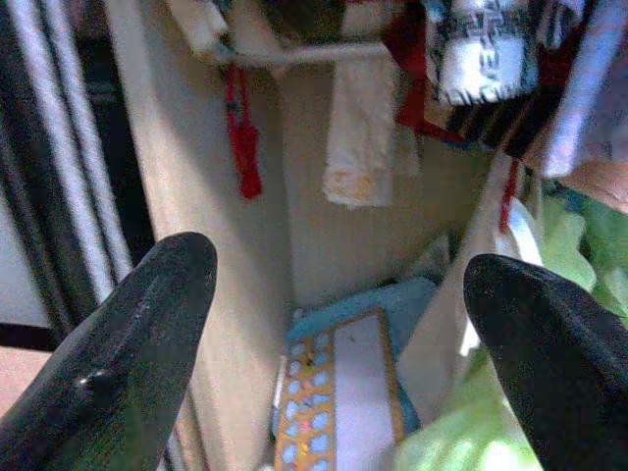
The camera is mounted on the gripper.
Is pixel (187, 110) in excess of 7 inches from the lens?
Yep.

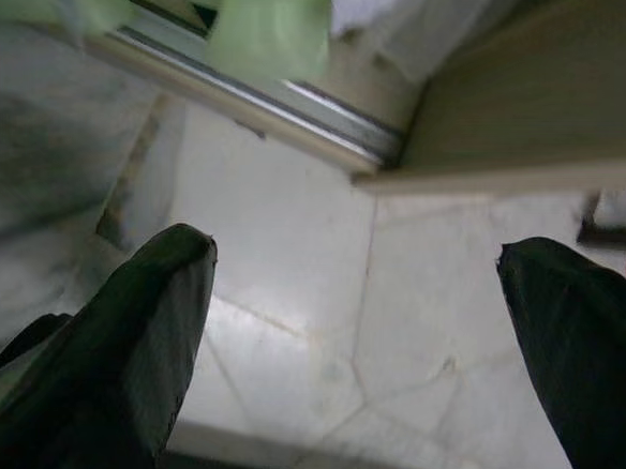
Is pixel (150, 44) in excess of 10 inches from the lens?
Yep.

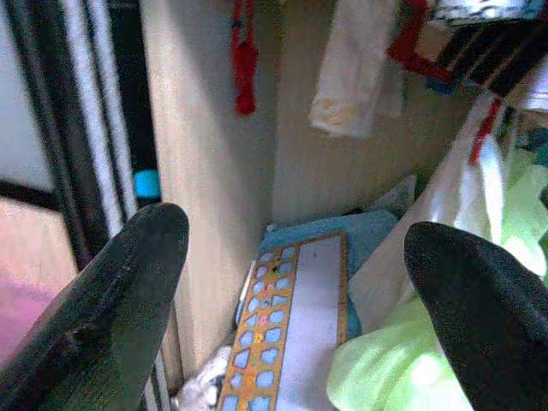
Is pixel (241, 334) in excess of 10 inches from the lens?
Yep.

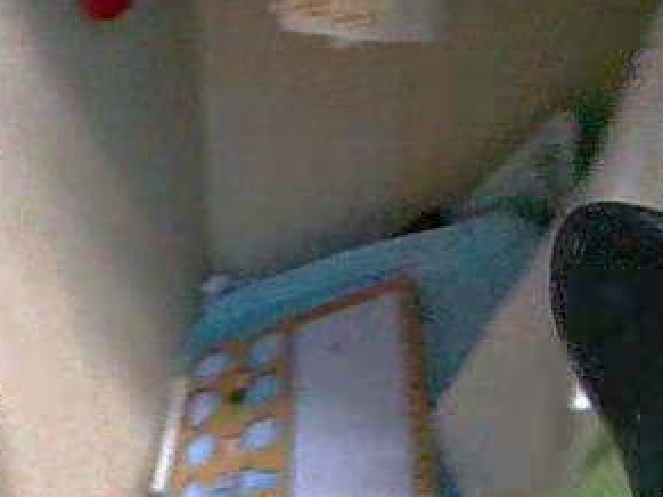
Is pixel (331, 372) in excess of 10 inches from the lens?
Yep.

